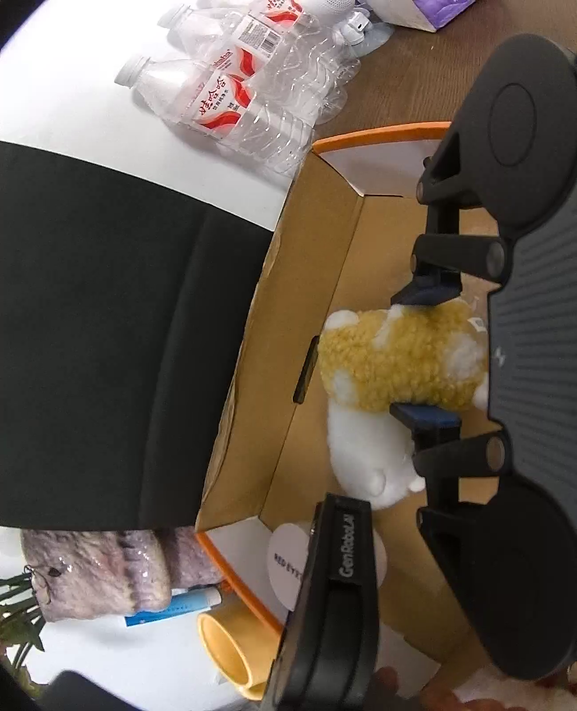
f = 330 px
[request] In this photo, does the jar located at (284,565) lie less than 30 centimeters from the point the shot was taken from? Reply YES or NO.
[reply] YES
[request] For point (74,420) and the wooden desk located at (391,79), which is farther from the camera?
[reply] The wooden desk located at (391,79)
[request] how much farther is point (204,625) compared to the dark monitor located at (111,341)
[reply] 7.4 centimeters
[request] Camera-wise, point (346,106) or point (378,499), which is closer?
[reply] Point (378,499)
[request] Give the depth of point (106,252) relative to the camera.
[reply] 14.6 centimeters
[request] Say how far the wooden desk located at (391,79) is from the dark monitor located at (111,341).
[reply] 35.1 centimeters
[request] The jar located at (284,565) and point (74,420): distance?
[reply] 15.1 centimeters
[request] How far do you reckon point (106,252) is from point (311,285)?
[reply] 14.7 centimeters
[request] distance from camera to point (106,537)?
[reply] 22.4 centimeters
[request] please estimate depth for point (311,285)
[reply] 24.4 centimeters
